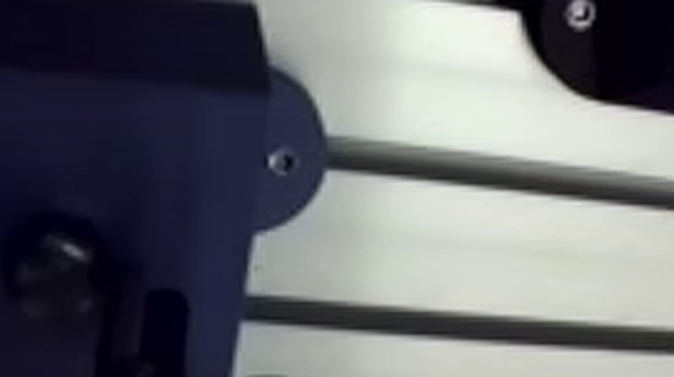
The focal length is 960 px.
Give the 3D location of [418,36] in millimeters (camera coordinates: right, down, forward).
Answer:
(21, -39, 245)

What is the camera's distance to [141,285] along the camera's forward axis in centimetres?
17.7

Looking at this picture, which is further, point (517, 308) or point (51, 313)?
point (517, 308)

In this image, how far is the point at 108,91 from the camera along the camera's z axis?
0.550 feet

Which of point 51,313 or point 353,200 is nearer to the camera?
point 51,313

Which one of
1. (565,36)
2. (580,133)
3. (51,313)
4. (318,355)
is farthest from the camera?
(318,355)

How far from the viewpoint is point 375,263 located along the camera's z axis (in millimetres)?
271

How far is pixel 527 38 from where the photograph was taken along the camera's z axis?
9.77 inches

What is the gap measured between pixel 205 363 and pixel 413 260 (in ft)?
0.321

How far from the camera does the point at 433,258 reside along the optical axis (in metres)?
0.272

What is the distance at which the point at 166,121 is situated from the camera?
17.1 cm

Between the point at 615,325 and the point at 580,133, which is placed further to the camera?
the point at 615,325

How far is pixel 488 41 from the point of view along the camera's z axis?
247 millimetres

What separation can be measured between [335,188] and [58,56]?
10.3 cm

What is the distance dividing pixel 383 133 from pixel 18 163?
0.365ft

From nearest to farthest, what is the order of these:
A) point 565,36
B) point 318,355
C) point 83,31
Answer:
point 83,31
point 565,36
point 318,355

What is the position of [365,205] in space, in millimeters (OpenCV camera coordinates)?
(8, 5, 263)

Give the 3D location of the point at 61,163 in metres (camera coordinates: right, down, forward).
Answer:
(-0.050, -0.005, 0.170)

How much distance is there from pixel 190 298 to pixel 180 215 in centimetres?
1.7

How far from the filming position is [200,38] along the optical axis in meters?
0.198

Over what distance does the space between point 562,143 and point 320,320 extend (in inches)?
3.42

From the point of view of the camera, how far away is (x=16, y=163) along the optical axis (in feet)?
0.553

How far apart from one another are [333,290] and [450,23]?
83mm
